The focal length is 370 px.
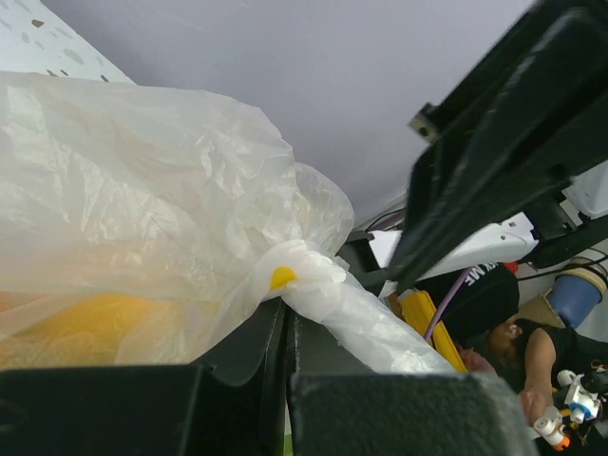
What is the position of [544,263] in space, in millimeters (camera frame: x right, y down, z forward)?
(286, 40, 446)

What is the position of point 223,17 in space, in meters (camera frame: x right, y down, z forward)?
(-0.113, -0.280, 0.481)

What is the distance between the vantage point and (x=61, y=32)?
0.403 m

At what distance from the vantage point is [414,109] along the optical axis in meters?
0.630

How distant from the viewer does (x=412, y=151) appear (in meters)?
0.694

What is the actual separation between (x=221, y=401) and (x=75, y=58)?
480mm

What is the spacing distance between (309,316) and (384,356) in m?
0.024

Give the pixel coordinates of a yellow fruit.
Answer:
[85,318]

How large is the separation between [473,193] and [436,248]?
28 mm

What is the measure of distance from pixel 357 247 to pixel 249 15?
34.0 cm

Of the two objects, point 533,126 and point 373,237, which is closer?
point 533,126

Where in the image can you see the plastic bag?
[328, 294]

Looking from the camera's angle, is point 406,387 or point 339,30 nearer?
point 406,387

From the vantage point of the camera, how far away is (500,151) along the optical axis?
0.156m

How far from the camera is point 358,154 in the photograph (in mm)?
678

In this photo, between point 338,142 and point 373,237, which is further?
point 338,142

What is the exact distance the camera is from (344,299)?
0.347 feet

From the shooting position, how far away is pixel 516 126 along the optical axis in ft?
0.500

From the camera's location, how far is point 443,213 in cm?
16.2
